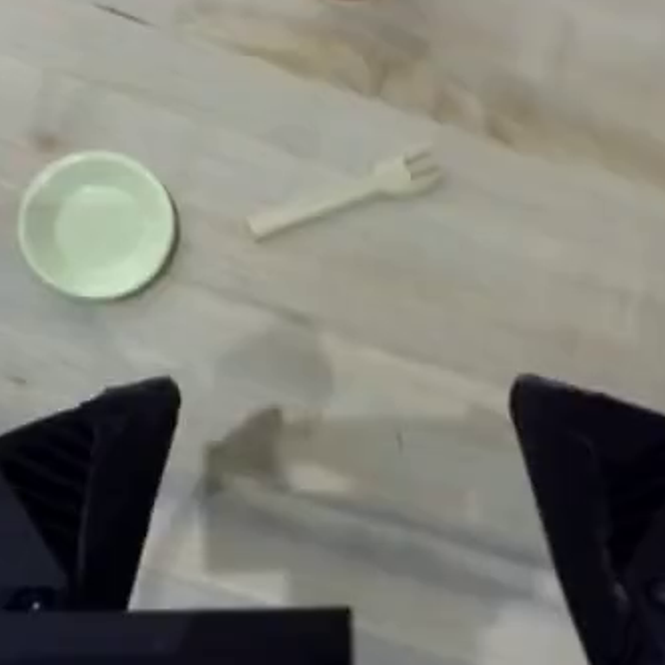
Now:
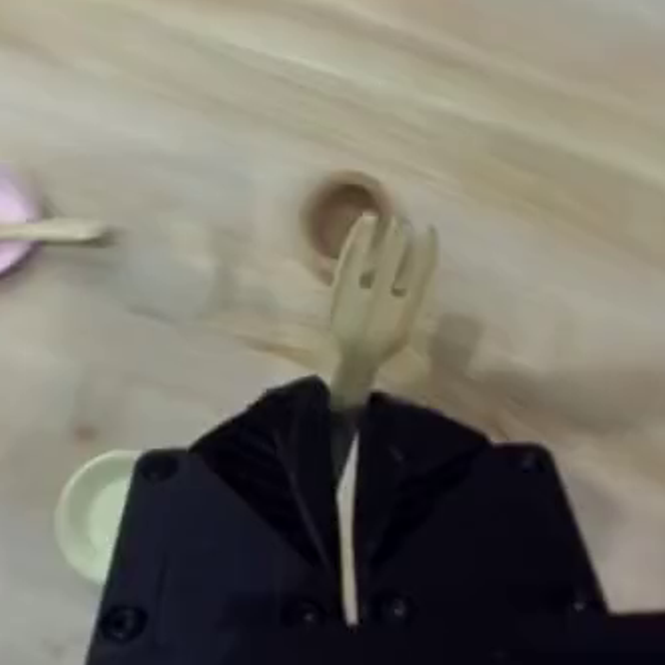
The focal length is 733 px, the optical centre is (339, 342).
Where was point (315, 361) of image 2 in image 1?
[308, 67]
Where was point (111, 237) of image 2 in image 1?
out of view
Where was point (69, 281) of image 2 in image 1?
out of view
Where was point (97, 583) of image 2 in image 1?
[68, 303]
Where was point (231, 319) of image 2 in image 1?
[209, 21]
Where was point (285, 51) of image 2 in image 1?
out of view
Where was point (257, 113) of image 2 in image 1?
out of view
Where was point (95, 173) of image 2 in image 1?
out of view
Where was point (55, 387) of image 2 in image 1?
[11, 93]
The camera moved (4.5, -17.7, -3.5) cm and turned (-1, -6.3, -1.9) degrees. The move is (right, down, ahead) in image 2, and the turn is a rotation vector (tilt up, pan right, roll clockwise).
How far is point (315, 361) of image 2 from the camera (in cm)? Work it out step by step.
Match in image 1: (308, 67)
Lens distortion: small
Corrected for the turn = (308, 67) rotated by (1, 6.3, 1.9) degrees = (398, 52)
Disparity in y = 52 − 361 = -309 px
Pixels from centre = 52 − 342 = -290 px
Depth = (focal length × move down − pixels from centre × move ahead) ÷ disparity = (733 × (-17.7) − (-290) × (-3.5)) ÷ (-309) = (-12974.1 − 1015) ÷ (-309) = -13989.1 ÷ (-309) = 45.3 cm
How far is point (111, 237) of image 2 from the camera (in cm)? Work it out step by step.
Match in image 1: out of view, so can't triangulate
Estimated depth ≈ 46.0 cm
